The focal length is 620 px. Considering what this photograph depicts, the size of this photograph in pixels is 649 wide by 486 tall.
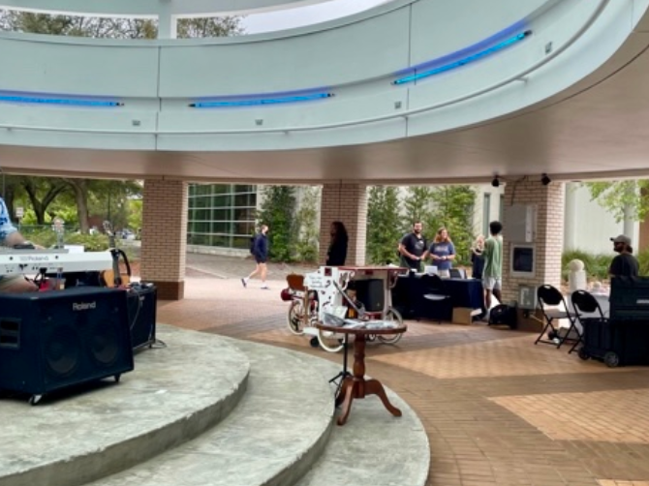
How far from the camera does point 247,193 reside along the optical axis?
27.1m

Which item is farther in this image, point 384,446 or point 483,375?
point 483,375

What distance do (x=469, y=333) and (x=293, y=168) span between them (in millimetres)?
4540

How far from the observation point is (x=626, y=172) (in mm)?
10495

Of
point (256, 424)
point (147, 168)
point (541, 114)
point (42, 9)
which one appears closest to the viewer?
point (256, 424)

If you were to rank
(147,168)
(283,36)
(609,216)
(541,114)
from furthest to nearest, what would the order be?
1. (609,216)
2. (147,168)
3. (283,36)
4. (541,114)

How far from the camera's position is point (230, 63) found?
9966 millimetres

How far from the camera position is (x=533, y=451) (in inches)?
182

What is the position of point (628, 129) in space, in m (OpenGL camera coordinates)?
(3.32, 1.24, -6.61)

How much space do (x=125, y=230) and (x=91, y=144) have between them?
826cm

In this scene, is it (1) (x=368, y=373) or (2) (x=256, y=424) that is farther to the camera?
(1) (x=368, y=373)

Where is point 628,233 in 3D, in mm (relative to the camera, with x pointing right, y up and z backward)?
(11052, 335, -22104)

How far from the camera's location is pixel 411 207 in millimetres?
22681

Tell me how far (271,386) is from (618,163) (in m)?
7.01

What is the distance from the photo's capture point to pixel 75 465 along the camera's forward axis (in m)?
2.86

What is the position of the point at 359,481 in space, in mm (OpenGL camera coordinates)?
(207, -1390, -3606)

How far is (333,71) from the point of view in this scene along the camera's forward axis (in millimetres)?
9058

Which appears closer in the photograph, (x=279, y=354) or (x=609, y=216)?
(x=279, y=354)

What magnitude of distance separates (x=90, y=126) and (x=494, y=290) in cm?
817

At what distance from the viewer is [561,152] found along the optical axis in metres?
8.44

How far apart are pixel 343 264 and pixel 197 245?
21.4 m

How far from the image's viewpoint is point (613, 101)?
541 centimetres

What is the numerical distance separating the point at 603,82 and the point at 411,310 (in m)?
7.73
